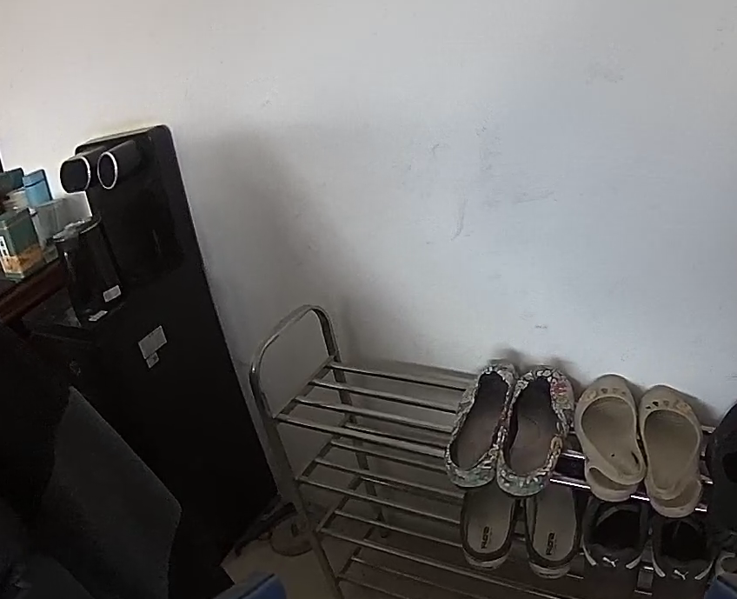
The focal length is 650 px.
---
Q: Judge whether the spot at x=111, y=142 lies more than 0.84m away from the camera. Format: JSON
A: {"answer": true}
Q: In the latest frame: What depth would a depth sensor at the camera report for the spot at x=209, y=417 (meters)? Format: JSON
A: {"answer_m": 1.48}
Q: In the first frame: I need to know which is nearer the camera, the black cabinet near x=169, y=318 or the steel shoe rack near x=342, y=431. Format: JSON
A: {"answer": "steel shoe rack"}
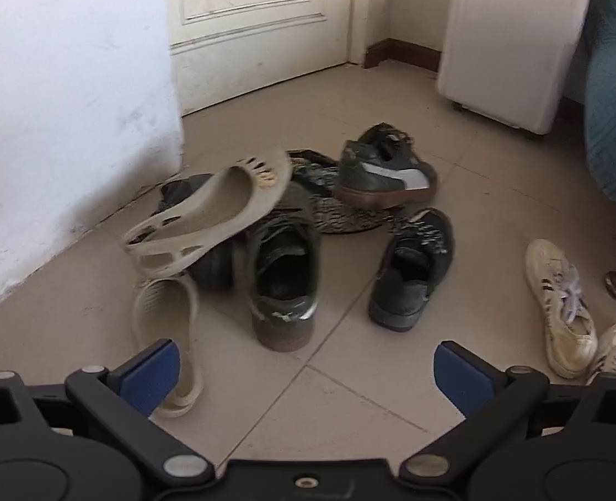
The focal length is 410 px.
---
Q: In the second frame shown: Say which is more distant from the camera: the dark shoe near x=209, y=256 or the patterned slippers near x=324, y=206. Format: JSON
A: {"answer": "patterned slippers"}
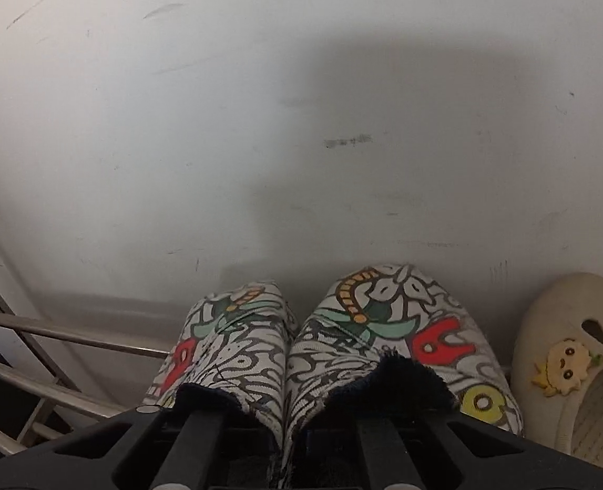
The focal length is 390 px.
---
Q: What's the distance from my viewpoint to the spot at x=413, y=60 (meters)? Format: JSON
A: {"answer_m": 0.17}
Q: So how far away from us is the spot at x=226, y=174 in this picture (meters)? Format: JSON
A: {"answer_m": 0.23}
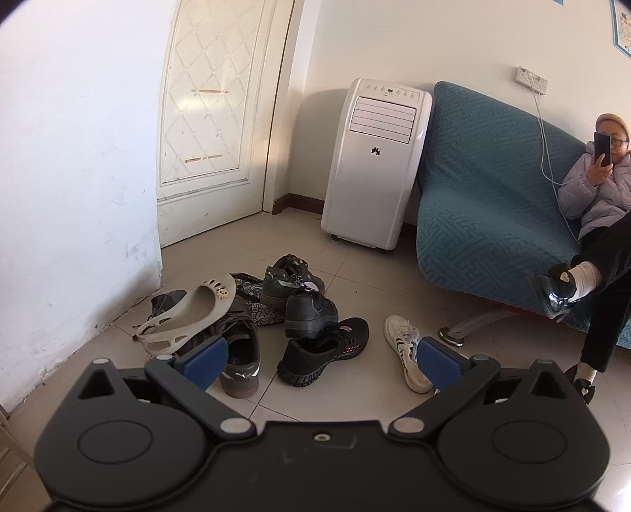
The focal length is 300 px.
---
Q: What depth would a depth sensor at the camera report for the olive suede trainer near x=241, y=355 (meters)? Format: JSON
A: {"answer_m": 0.56}
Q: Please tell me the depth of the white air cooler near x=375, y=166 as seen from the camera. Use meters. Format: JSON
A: {"answer_m": 1.07}
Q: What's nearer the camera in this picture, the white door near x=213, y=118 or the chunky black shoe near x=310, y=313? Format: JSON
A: {"answer": "chunky black shoe"}
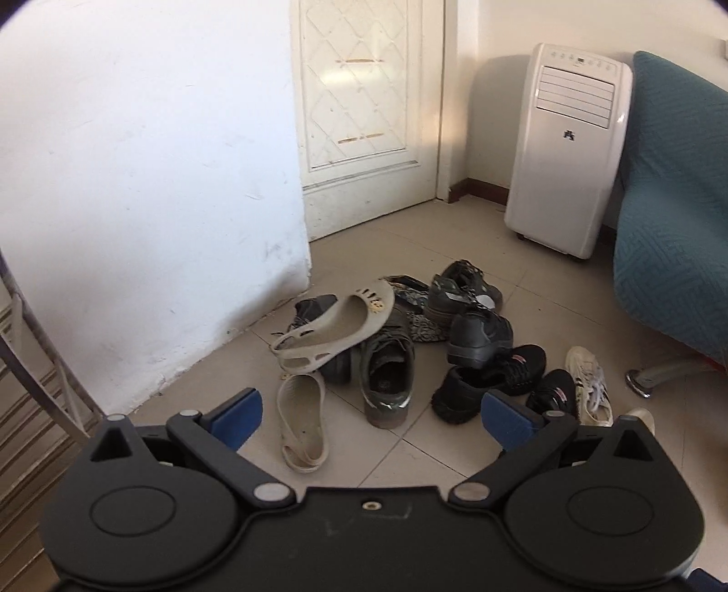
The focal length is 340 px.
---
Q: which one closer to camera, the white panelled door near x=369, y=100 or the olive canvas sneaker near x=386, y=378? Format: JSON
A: {"answer": "olive canvas sneaker"}
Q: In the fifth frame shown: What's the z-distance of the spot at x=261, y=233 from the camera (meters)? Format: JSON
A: {"answer_m": 0.70}
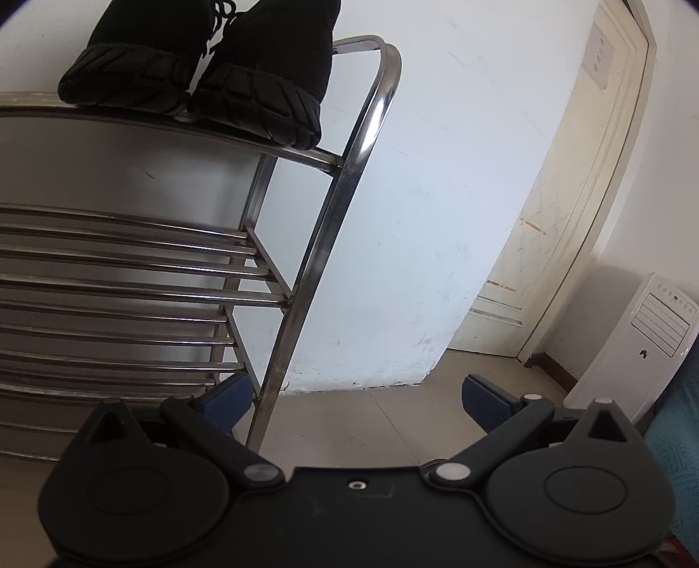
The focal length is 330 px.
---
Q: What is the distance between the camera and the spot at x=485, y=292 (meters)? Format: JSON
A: {"answer_m": 1.25}
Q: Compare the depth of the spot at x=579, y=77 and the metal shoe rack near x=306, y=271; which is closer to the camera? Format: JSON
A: {"answer": "metal shoe rack near x=306, y=271"}
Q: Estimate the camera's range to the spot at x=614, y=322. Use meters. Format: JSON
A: {"answer_m": 1.27}
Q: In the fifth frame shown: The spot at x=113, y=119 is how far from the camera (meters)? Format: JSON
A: {"answer_m": 0.34}
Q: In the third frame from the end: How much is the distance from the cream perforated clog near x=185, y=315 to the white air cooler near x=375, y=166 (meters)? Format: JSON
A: {"answer_m": 0.86}
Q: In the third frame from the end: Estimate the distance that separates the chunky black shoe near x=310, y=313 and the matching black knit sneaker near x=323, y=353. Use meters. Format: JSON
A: {"answer_m": 0.09}
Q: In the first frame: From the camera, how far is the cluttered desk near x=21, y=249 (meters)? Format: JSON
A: {"answer_m": 1.41}
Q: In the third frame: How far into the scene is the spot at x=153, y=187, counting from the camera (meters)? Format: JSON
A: {"answer_m": 0.25}
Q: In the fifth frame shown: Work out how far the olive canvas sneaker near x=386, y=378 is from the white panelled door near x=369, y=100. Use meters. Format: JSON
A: {"answer_m": 0.87}
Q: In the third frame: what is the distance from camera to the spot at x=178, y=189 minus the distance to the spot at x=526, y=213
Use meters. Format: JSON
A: {"answer_m": 0.05}
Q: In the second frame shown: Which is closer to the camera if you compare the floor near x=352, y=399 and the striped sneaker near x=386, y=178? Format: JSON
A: {"answer": "floor"}
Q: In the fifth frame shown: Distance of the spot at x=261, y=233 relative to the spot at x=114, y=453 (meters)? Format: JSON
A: {"answer_m": 0.69}
